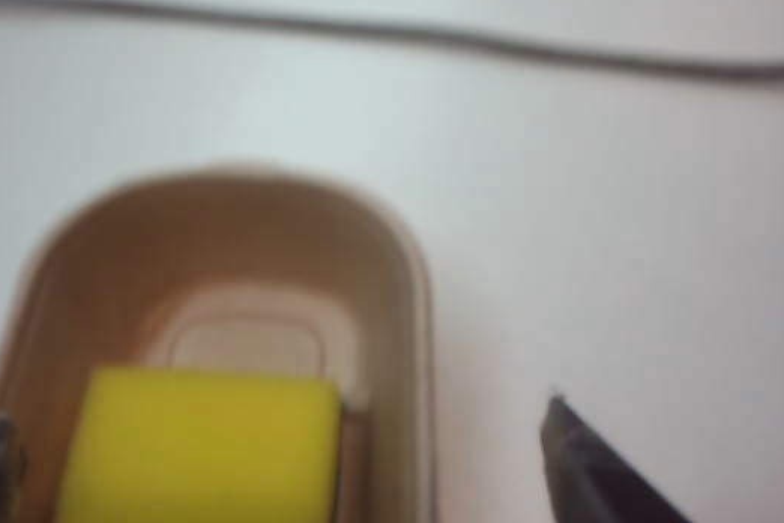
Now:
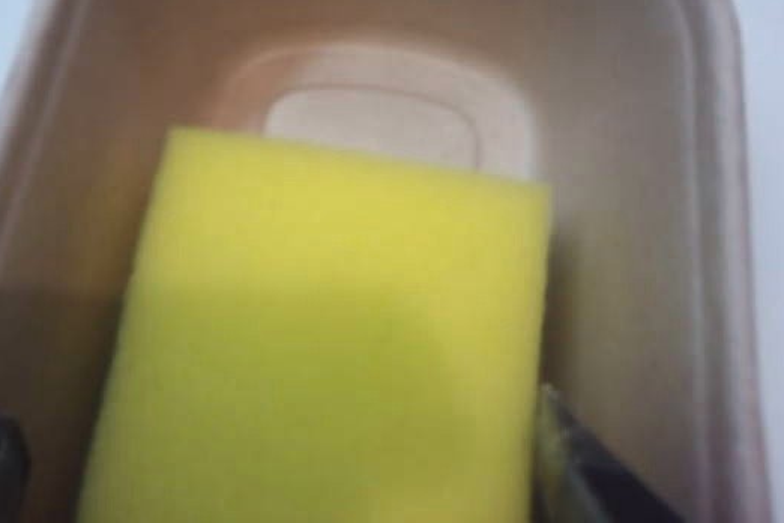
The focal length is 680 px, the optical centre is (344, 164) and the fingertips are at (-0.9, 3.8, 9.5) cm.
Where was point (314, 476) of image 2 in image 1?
out of view
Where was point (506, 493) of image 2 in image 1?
out of view
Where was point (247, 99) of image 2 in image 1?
[160, 334]
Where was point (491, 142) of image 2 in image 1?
[330, 346]
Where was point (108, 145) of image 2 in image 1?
[63, 382]
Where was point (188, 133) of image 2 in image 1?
[105, 369]
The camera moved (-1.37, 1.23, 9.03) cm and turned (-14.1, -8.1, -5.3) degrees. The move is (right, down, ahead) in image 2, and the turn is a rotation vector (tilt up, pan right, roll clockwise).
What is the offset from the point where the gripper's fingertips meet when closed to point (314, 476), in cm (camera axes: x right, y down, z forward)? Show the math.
Match in image 1: out of view, so can't triangulate
Depth by eye ≈ 9.9 cm
Right of the camera = (x - centre x) × depth / focal length = (314 - 344) × 9.9 / 680 = -0.4 cm
Down from the camera = (y - centre y) × depth / focal length = (476 - 164) × 9.9 / 680 = 4.5 cm
From the fingertips = (right, down, depth) - fingertips = (-0.4, 4.5, 9.9) - (-0.9, 3.8, 9.5) = (0.5, 0.7, 0.4) cm
Would closing now pinch that exact spot? yes
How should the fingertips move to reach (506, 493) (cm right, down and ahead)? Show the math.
Match in image 1: out of view, so can't triangulate
Depth by eye ≈ 9.6 cm
Right of the camera = (x - centre x) × depth / focal length = (506 - 344) × 9.6 / 680 = 2.3 cm
Down from the camera = (y - centre y) × depth / focal length = (493 - 164) × 9.6 / 680 = 4.6 cm
From the fingertips = (right, down, depth) - fingertips = (2.3, 4.6, 9.6) - (-0.9, 3.8, 9.5) = (3.2, 0.8, 0.1) cm
Would closing now pinch that exact spot? maybe
